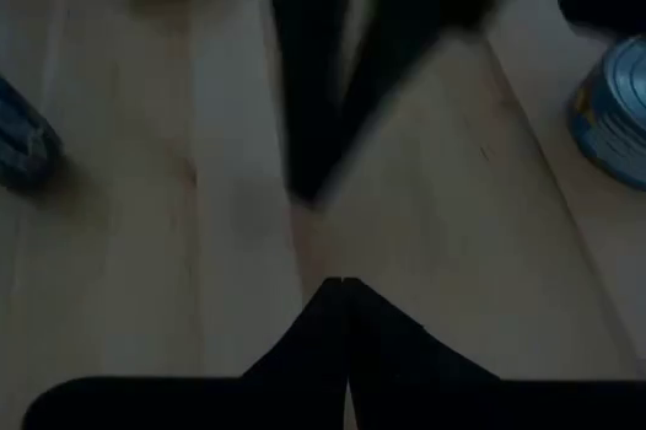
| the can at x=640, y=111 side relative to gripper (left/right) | right |
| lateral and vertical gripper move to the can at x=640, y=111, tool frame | right 14.8 centimeters; up 4.0 centimeters |
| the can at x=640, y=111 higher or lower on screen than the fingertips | higher |
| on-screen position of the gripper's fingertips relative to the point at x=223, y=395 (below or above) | above |
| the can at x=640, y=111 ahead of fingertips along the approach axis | 9.7 centimeters |
